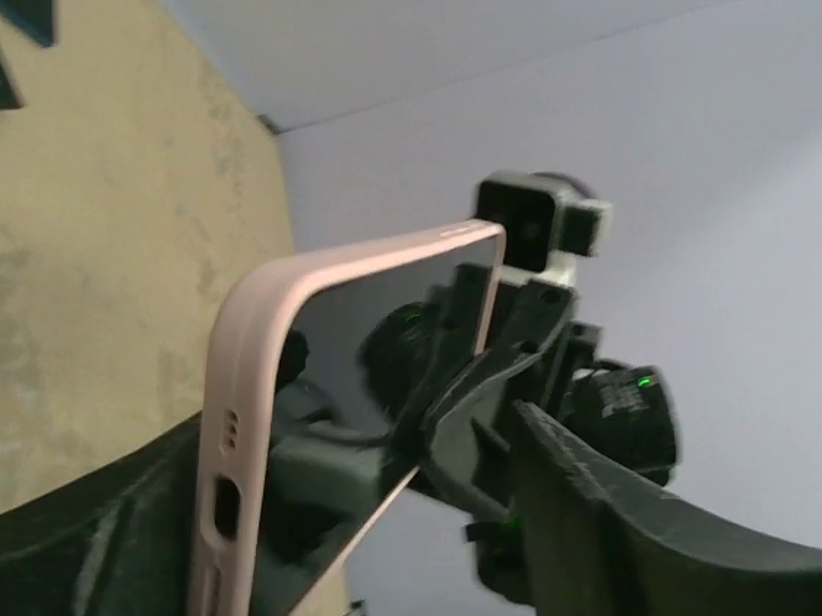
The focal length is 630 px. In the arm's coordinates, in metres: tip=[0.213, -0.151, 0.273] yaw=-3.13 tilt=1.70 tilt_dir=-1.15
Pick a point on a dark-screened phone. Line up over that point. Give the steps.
Dark-screened phone: at (379, 378)
Going straight down, the gripper lands at: (375, 413)
Error right in the picture ≈ -0.006 m
Error up in the picture ≈ 0.004 m
Picture right, in the arm's axes = (cos(yaw), sin(yaw)) = (cos(-3.13), sin(-3.13)) = (-1.000, -0.012)
Picture up, in the arm's axes = (-sin(yaw), cos(yaw)) = (0.012, -1.000)
Move = error right × picture right + error up × picture up = -0.006 × (-1.000, -0.012) + 0.004 × (0.012, -1.000) = (0.006, -0.004) m
New position = tip + move = (0.213, -0.151) + (0.006, -0.004) = (0.219, -0.155) m
Distance to move = √(0.006² + (-0.004)²) = 0.007 m
Already lined up (within 0.02 m)? 0.007 < 0.02, so yes
